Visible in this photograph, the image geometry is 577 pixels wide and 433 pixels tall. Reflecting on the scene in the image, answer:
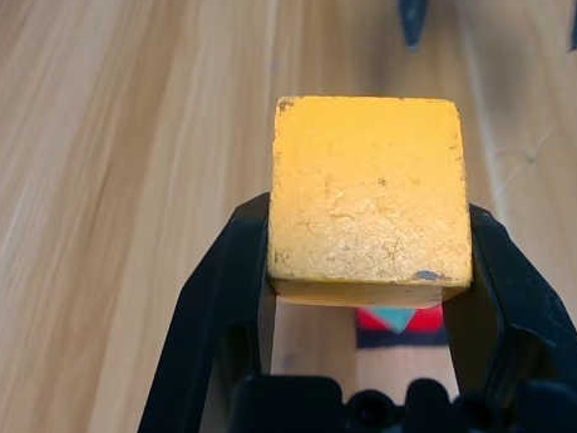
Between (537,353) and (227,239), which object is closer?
(537,353)

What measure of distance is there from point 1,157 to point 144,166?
118 mm

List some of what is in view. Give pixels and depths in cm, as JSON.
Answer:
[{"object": "matte yellow block", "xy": [368, 197], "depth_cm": 9.6}]

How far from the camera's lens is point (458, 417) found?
60mm

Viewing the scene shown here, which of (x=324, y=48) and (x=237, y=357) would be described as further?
(x=324, y=48)

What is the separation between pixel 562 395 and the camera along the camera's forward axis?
6.3cm

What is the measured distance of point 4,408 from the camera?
28.6 cm

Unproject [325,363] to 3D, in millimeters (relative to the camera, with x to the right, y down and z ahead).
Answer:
(20, 76, 260)

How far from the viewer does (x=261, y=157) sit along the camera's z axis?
0.33 metres

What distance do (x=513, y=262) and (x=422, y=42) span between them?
0.30 m

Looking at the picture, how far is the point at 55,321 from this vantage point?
0.30 metres

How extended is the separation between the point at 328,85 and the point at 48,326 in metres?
0.24

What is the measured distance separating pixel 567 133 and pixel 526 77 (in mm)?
51

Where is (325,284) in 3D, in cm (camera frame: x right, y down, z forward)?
(0.7, 1.3, 9.5)

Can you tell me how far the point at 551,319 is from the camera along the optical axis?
7.8 cm

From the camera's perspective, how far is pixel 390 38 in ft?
1.18

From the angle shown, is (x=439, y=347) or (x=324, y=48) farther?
(x=324, y=48)

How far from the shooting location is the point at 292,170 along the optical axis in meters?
0.10
